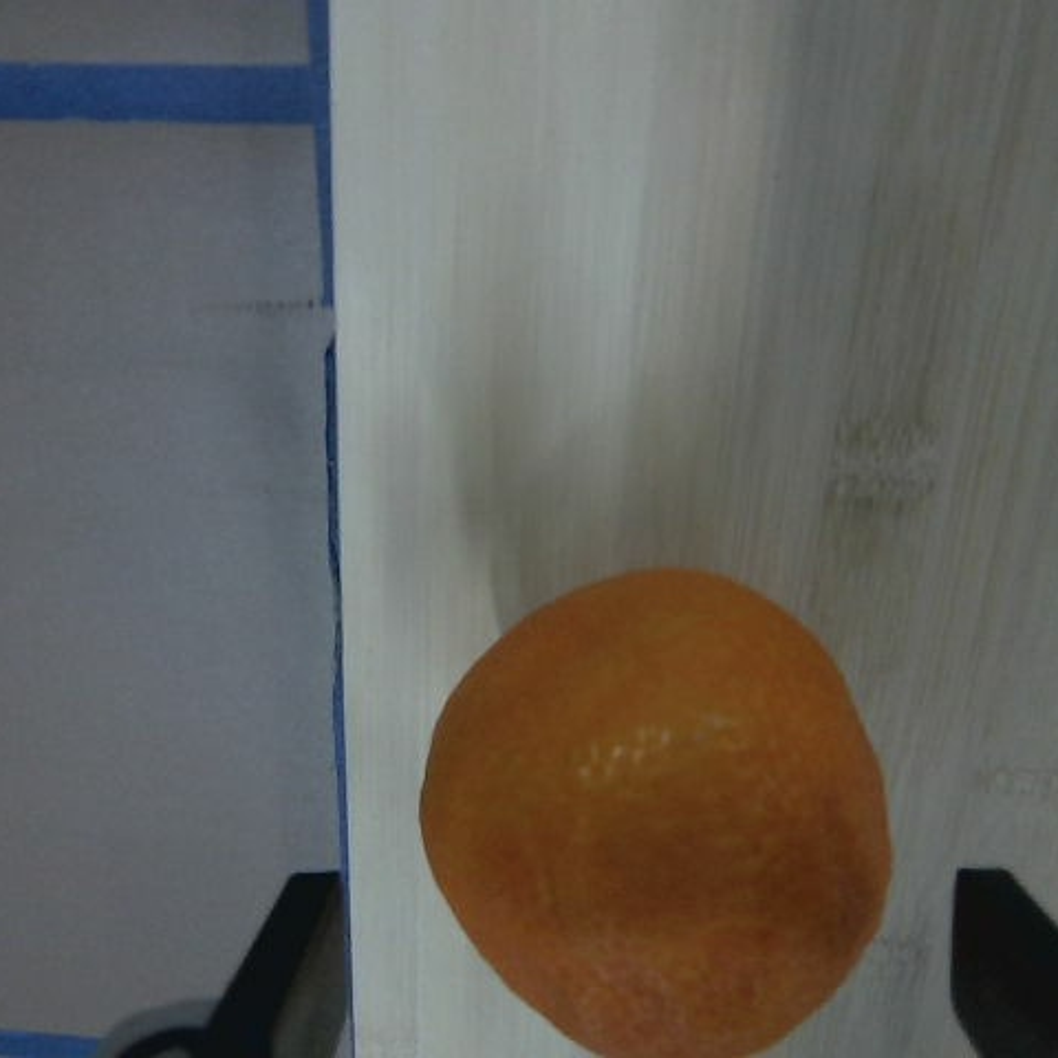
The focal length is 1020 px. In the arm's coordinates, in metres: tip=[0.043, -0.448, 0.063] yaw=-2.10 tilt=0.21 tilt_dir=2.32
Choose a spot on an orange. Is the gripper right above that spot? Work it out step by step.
Orange: pixel (655, 821)
Where the gripper would land: (640, 899)
Offset right in the image ≈ 0.002 m
Offset up in the image ≈ 0.023 m
Image right, in the arm's axes = (cos(yaw), sin(yaw)) = (cos(-2.10), sin(-2.10)) = (-0.505, -0.863)
Image up, in the arm's axes = (-sin(yaw), cos(yaw)) = (0.863, -0.505)
Move = offset right × image right + offset up × image up = 0.002 × (-0.505, -0.863) + 0.023 × (0.863, -0.505) = (0.019, -0.013) m
Target = tip + move = (0.043, -0.448) + (0.019, -0.013) = (0.062, -0.461) m
Length of the move = √(0.019² + (-0.013)²) = 0.023 m
Lined up (within 0.02 m)? 0.023 ≥ 0.02, so no
